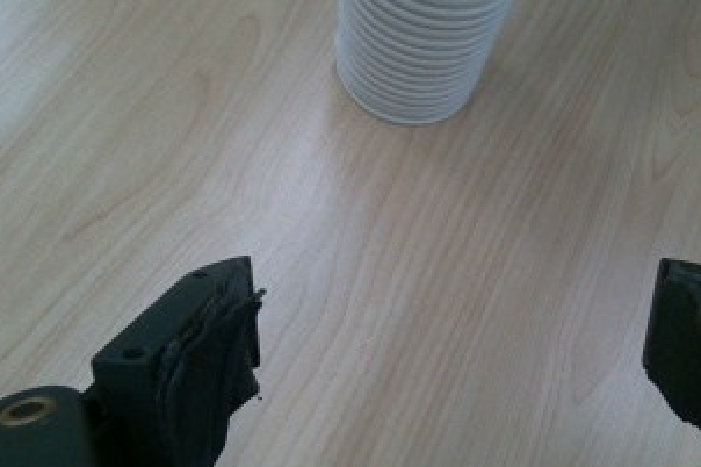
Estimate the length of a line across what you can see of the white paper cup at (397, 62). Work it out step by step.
True span ≈ 6.9 cm
Edges: (337, 62), (486, 62)
Apparent span = 486 − 337 = 149 px
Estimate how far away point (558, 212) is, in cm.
24.8
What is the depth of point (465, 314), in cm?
22.6
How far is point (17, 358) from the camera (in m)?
0.193
